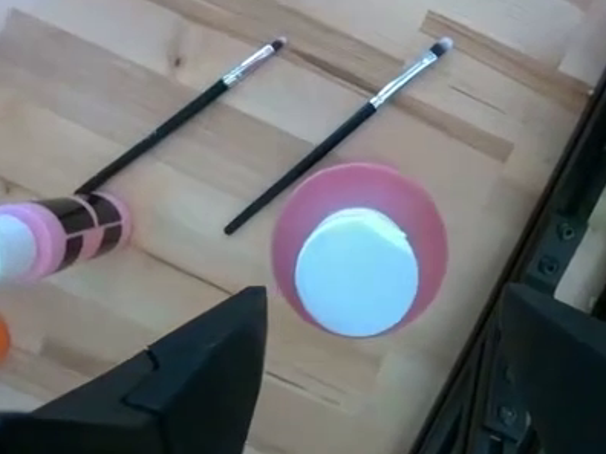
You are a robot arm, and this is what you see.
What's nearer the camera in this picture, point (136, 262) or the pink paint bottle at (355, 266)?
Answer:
The pink paint bottle at (355, 266).
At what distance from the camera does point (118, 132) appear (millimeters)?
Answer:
279 millimeters, roughly.
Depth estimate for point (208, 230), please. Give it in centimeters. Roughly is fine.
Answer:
That's 28 centimeters.
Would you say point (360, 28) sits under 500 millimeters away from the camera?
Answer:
yes
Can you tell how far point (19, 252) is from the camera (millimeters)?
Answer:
The camera is 199 millimeters from point (19, 252).
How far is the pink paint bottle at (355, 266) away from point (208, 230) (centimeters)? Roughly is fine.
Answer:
~18 centimeters
